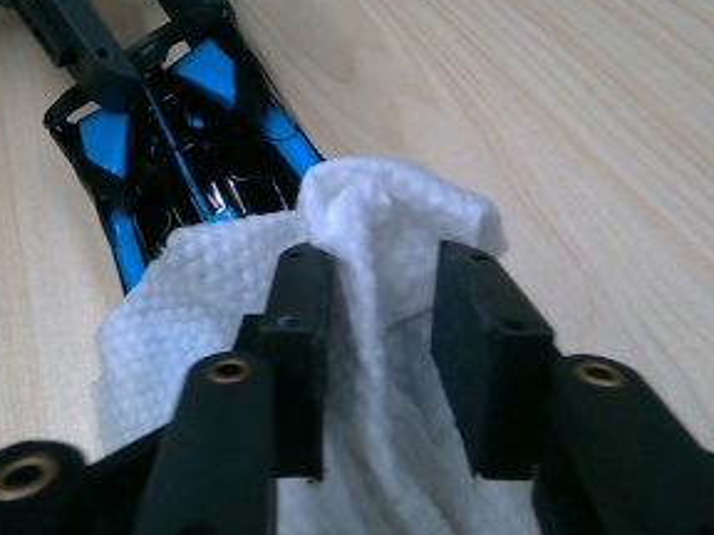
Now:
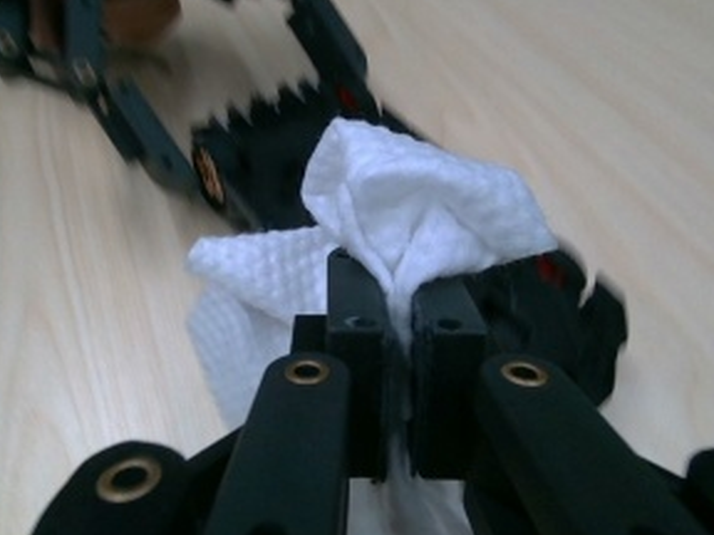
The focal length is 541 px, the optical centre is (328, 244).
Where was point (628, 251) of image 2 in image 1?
[538, 178]
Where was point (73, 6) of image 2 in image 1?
moved
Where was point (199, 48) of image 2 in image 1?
[105, 2]
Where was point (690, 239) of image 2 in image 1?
[609, 159]
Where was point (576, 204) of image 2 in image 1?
[487, 131]
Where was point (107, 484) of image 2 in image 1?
on the gripper
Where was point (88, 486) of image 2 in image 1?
on the gripper
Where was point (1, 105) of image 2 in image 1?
out of view
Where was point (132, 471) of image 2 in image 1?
on the gripper
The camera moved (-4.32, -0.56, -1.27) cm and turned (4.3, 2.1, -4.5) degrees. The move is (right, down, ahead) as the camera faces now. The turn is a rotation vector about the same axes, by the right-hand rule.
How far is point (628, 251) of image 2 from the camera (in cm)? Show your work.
Same point in image 1: (538, 178)
Lens distortion: small
Corrected for the turn = (538, 178) rotated by (-4.3, -2.1, 4.5) degrees = (517, 235)
Shift in x = 517 - 628 = -111 px
Pixels from centre = 517 - 328 = 189 px
Depth = (focal length * move right - pixels from centre * move ahead) / shift = (541 * (-4.32) - 189 * (-1.27)) / (-111) = (-2337.12 - (-240.03)) / (-111) = -2097.09 / (-111) = 18.9 cm
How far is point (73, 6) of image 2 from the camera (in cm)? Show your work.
Same point in image 1: it moved, so can't triangulate
Depth: about 16.4 cm
